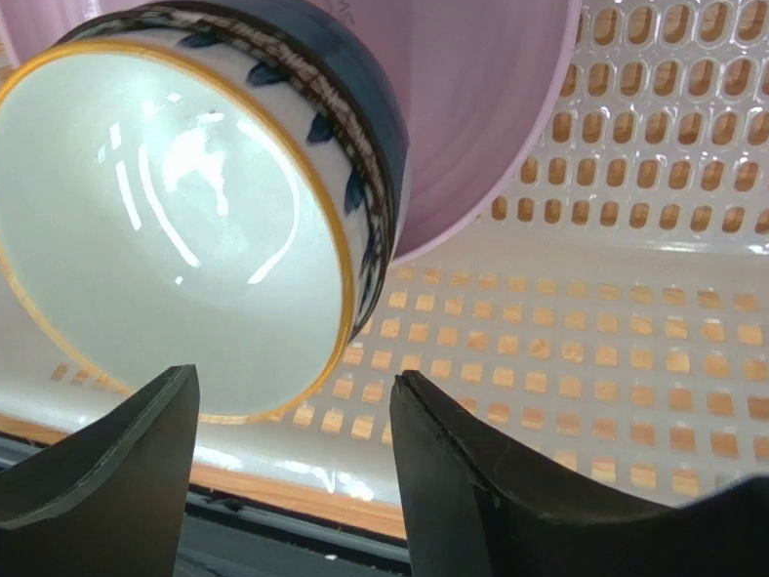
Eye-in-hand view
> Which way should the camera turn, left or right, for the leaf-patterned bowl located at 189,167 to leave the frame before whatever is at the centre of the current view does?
right
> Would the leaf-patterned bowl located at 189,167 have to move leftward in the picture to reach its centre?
no
